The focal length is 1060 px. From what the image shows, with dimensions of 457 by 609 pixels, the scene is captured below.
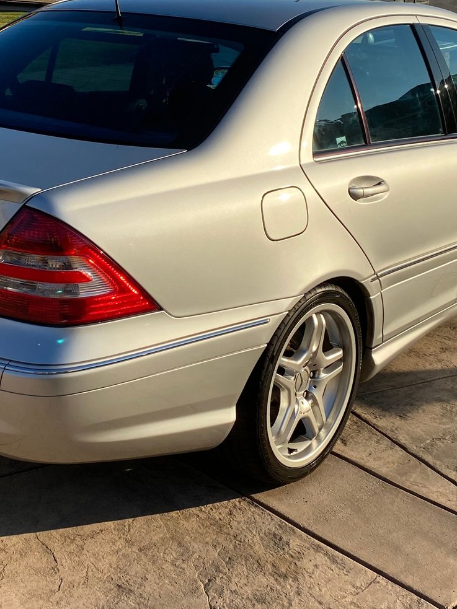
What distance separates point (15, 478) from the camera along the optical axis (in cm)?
382

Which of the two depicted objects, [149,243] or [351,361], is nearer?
[149,243]

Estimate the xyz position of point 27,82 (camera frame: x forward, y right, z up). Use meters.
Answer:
(3.82, -0.74, 0.82)

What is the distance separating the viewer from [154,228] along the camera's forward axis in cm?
301

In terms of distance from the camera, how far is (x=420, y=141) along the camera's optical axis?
4261mm

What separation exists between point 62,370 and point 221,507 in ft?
3.55

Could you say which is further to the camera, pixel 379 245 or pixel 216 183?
pixel 379 245

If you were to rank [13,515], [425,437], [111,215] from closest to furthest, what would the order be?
[111,215], [13,515], [425,437]

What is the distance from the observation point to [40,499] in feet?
12.1

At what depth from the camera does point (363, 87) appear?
13.1ft

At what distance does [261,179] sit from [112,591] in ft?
4.41

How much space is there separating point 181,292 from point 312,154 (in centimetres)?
81

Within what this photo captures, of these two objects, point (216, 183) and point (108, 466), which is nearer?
point (216, 183)

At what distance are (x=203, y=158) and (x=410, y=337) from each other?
1487 millimetres

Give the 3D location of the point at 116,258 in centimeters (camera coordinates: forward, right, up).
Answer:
(292, -31, 13)

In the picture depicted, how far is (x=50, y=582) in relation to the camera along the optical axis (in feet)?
10.6

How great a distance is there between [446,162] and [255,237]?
136 cm

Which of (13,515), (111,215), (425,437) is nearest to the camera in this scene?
(111,215)

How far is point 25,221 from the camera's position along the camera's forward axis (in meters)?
2.86

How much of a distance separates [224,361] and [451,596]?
0.97m

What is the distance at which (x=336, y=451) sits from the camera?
4117 millimetres

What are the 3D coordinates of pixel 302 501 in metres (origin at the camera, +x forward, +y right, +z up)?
(3.75, 0.26, -0.69)

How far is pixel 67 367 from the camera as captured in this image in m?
2.86
